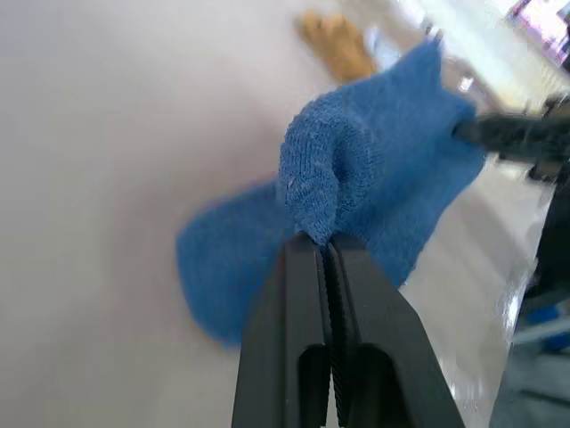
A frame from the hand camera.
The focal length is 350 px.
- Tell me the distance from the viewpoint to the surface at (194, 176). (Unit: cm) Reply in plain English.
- The surface at (194, 176) has a depth from the camera of 18.0cm.
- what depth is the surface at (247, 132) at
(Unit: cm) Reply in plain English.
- The surface at (247, 132) lies at roughly 22.2cm from the camera.
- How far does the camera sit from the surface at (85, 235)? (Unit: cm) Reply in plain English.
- The depth of the surface at (85, 235) is 13.5cm.
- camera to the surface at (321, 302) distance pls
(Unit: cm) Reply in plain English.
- The range from the camera to the surface at (321, 302) is 6.7cm.
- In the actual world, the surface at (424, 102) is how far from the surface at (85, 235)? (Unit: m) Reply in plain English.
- Between the surface at (424, 102) and the surface at (85, 235), the distance is 0.167m.
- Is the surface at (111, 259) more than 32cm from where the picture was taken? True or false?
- False
